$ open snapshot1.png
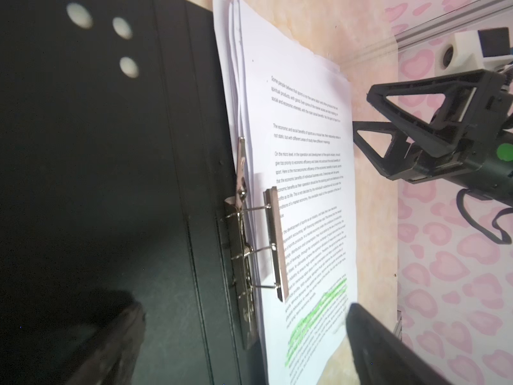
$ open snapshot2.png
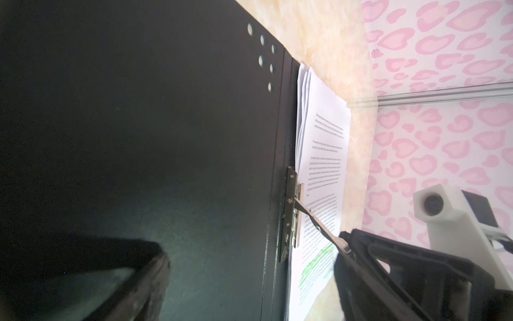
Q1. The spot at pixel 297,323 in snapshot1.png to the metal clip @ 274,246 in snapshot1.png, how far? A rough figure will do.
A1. The direct distance between the spot at pixel 297,323 in snapshot1.png and the metal clip @ 274,246 in snapshot1.png works out to 10cm.

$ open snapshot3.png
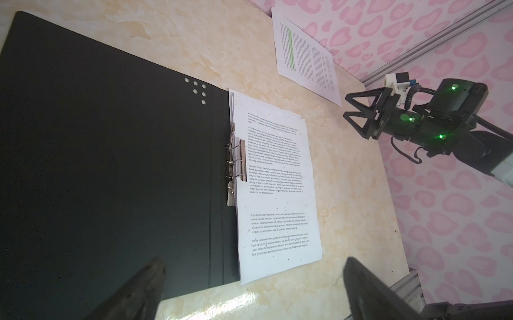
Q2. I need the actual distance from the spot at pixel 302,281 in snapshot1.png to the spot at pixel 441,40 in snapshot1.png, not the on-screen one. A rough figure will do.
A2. Between the spot at pixel 302,281 in snapshot1.png and the spot at pixel 441,40 in snapshot1.png, the distance is 73cm.

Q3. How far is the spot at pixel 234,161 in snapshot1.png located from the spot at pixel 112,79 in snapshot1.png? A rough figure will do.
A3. The distance separating the spot at pixel 234,161 in snapshot1.png and the spot at pixel 112,79 in snapshot1.png is roughly 7cm.

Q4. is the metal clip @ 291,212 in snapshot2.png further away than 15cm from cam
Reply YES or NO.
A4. YES

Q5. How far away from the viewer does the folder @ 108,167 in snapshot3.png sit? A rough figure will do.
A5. Seen from the camera, the folder @ 108,167 in snapshot3.png lies at a depth of 22cm.

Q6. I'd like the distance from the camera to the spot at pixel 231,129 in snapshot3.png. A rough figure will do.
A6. Relative to the camera, the spot at pixel 231,129 in snapshot3.png sits at a depth of 33cm.

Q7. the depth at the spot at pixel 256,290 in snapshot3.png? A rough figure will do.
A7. The spot at pixel 256,290 in snapshot3.png lies at roughly 29cm from the camera.

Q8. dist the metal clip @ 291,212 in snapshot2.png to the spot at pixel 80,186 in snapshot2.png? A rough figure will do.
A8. The 3D distance between the metal clip @ 291,212 in snapshot2.png and the spot at pixel 80,186 in snapshot2.png comes to 17cm.

